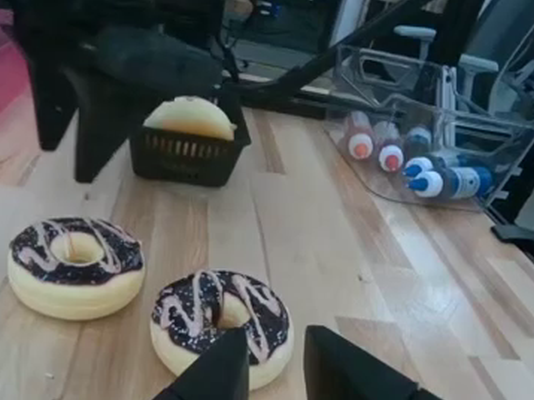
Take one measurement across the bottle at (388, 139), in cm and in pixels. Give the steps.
Physical size: about 5.7 cm
Edge pixels: (386, 120), (392, 172)
Apparent size = sqrt((392 - 386)^2 + (172 - 120)^2) = 52 px
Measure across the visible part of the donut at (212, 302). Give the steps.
Physical size: about 7.9 cm
Edge pixels: (153, 312), (292, 340)
Apparent size = sqrt((292 - 153)^2 + (340 - 312)^2) = 142 px
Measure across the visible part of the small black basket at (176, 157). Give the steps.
Physical size: about 11.2 cm
Edge pixels: (139, 175), (247, 127)
Apparent size = sqrt((247 - 139)^2 + (175 - 127)^2) = 118 px
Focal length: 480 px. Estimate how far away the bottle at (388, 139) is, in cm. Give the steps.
Depth = focal length * physical size / apparent size = 480 * 5.7 / 52 = 52.6 cm
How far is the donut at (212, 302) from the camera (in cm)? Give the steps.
Depth = focal length * physical size / apparent size = 480 * 7.9 / 142 = 26.7 cm
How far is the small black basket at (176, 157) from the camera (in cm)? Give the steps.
Depth = focal length * physical size / apparent size = 480 * 11.2 / 118 = 45.6 cm
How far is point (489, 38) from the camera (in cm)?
234.7
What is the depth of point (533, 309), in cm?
39.7
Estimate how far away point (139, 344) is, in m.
0.283
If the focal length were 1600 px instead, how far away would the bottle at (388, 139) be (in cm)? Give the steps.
Depth = focal length * physical size / apparent size = 1600 * 5.7 / 52 = 175.4 cm
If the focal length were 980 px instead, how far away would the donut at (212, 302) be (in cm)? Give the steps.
Depth = focal length * physical size / apparent size = 980 * 7.9 / 142 = 54.5 cm
